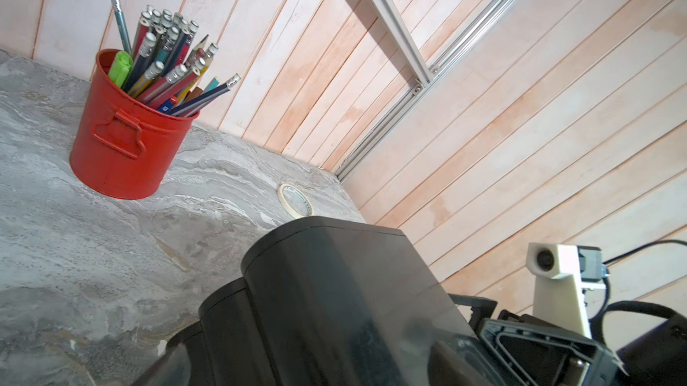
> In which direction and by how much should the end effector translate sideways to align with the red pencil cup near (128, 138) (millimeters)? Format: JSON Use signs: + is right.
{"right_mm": -169}
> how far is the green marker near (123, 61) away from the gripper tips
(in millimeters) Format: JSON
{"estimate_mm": 251}
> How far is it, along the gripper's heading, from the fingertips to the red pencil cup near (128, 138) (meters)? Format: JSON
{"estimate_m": 0.185}
